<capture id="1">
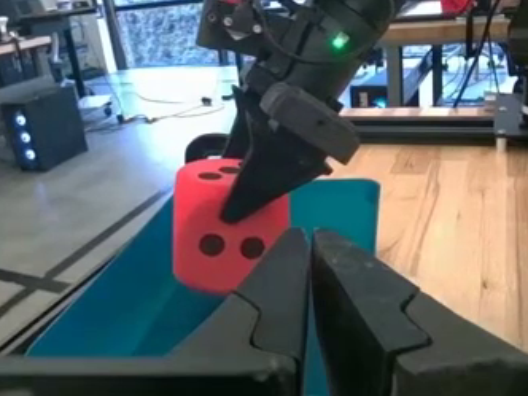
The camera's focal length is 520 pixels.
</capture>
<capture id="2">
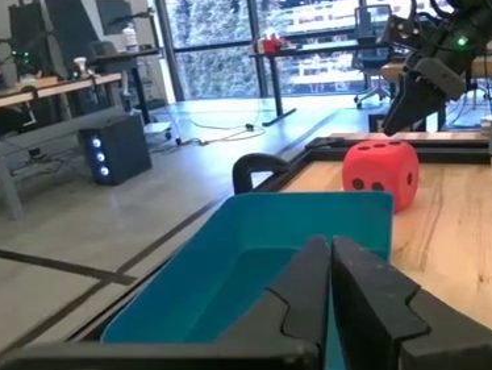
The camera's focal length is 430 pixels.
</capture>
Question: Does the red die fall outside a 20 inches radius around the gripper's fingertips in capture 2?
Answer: Nope

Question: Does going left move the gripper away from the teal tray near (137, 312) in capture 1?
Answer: Nope

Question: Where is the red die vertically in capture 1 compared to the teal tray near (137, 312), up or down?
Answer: Up

